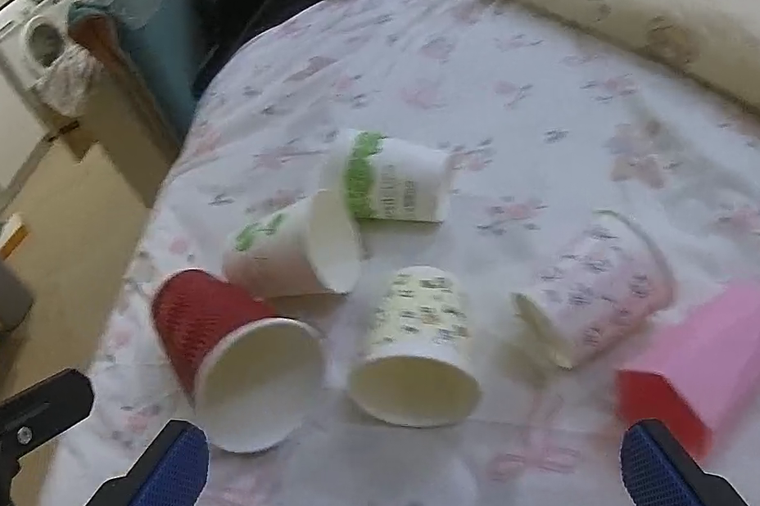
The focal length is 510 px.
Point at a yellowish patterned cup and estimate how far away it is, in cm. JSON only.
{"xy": [422, 343], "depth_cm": 24.1}
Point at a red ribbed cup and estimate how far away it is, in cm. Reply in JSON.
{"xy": [214, 327], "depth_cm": 25.7}
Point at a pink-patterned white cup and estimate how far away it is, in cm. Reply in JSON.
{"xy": [599, 294], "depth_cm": 24.3}
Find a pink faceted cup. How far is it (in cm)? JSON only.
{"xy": [713, 359], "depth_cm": 20.3}
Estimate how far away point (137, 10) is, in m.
0.453
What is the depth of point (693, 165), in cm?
33.8
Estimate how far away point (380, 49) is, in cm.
54.6
